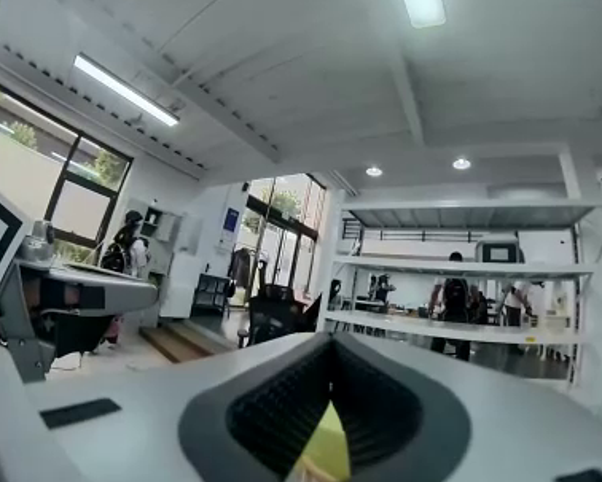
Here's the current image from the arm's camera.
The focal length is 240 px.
What is the distance between the camera and point (308, 102)?
[A] 214 centimeters
[B] 492 centimeters
[C] 141 centimeters
[D] 324 centimeters
A
What's the z-distance of point (351, 151) from the camera?
[A] 539 centimeters
[B] 264 centimeters
B
How distant is point (255, 78) from point (172, 18)?
[A] 88 centimeters
[B] 57 centimeters
A
Which is at a greater distance from the camera, point (172, 18) or point (255, 78)?
[A] point (255, 78)
[B] point (172, 18)
A
